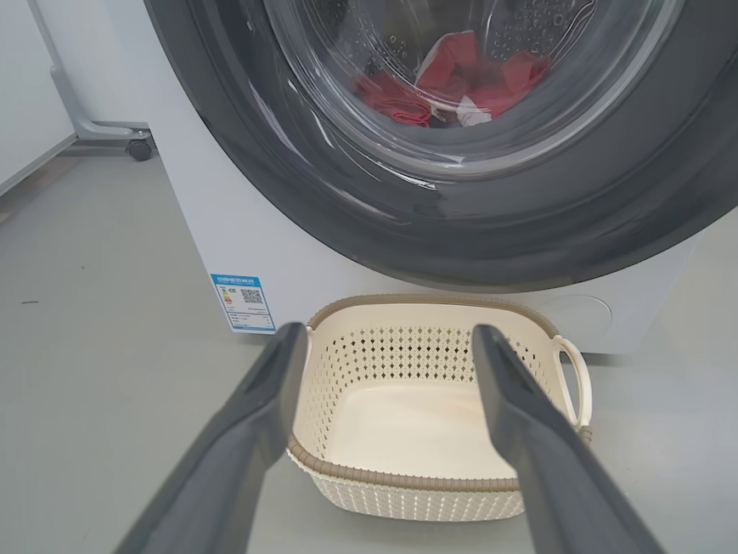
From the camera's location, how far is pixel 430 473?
1.511 ft

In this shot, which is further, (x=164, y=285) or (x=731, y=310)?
(x=164, y=285)

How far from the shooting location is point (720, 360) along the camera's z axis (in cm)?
52.1

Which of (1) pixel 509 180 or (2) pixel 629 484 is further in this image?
(2) pixel 629 484

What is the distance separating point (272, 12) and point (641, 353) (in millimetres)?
593

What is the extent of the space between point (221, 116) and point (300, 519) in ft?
1.335

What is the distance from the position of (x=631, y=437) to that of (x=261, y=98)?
1.753 ft

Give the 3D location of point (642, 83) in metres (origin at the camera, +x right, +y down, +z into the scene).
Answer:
(0.198, -0.140, 0.279)

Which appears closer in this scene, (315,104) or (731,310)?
(315,104)

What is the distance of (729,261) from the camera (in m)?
0.652

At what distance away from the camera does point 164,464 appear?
51.1 centimetres

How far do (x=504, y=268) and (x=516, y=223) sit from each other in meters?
0.045

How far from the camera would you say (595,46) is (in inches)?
11.91

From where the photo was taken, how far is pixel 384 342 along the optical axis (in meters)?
0.516

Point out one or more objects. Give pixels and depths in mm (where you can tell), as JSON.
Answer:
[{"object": "white washing machine", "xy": [218, 233], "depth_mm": 486}, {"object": "blue label", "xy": [243, 303], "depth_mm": 572}, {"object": "empty cream basket", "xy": [405, 500]}, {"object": "clothes", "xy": [464, 81], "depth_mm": 374}]

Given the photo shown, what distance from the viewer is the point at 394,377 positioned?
1.781 feet

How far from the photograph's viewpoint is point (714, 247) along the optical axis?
26.61 inches

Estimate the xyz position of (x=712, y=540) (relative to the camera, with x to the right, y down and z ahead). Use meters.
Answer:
(0.340, 0.263, 0.379)
